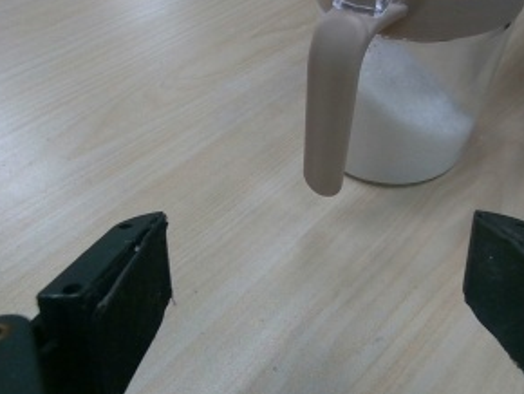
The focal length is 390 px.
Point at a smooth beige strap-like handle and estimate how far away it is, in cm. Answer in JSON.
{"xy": [347, 29], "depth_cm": 11.9}
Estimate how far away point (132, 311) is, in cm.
7.6
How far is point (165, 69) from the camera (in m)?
0.275
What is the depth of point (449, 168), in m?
0.194
